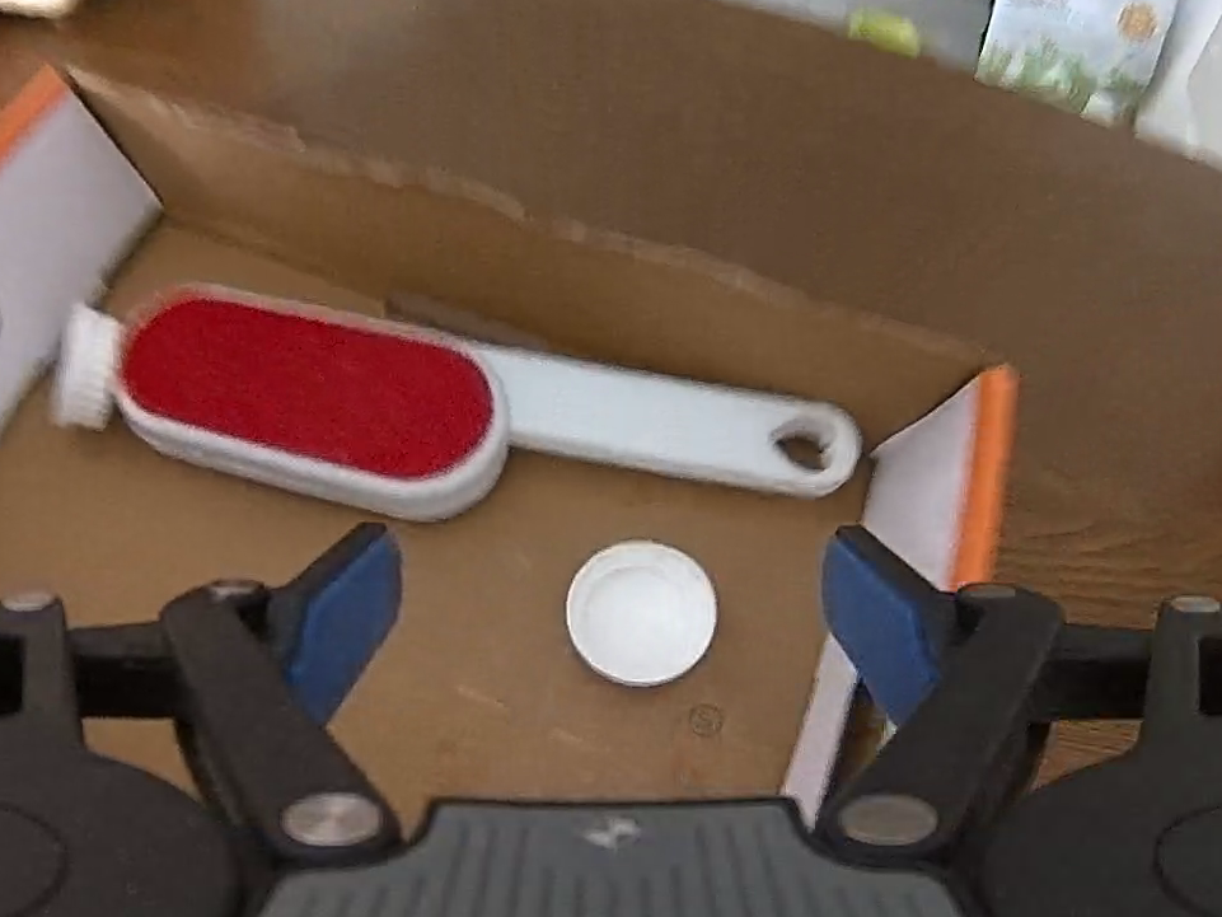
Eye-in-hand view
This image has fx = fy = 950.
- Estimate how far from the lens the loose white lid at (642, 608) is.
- 25.7 cm from the camera.
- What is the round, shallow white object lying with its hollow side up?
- A plastic cap
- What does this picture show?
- A robot gripper with blue-padded fingers is held over an open cardboard box containing a white-handled brush with a red pad and some white caps.
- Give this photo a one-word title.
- Gripper
